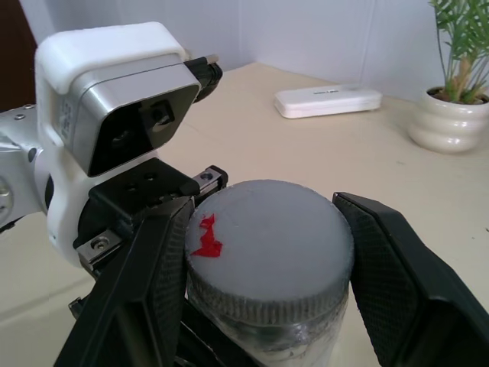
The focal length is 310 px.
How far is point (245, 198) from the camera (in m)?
0.10
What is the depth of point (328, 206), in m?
0.09
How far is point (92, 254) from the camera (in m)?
0.11
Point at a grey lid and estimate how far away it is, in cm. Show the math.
Location: (268, 242)
Endpoints: (186, 252), (352, 252)
Apparent span = 352 - 186 = 166 px
Real span ≈ 4.5 cm
Depth = focal length · real span / apparent span = 310 · 4.5 / 166 = 8.4 cm
